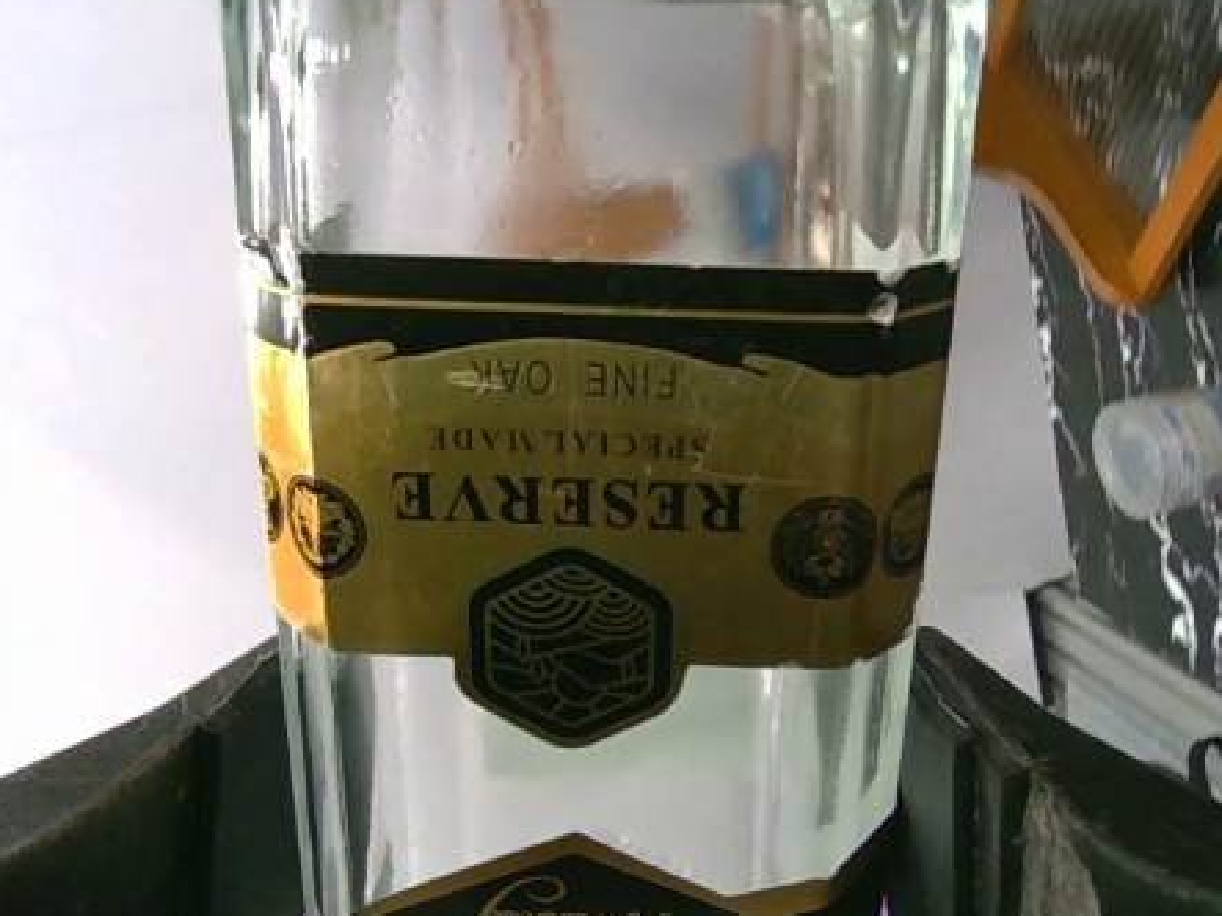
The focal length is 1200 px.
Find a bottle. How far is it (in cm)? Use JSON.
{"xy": [602, 45], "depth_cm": 9.1}
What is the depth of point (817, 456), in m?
0.102
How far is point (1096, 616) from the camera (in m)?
0.791
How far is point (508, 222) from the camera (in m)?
0.094
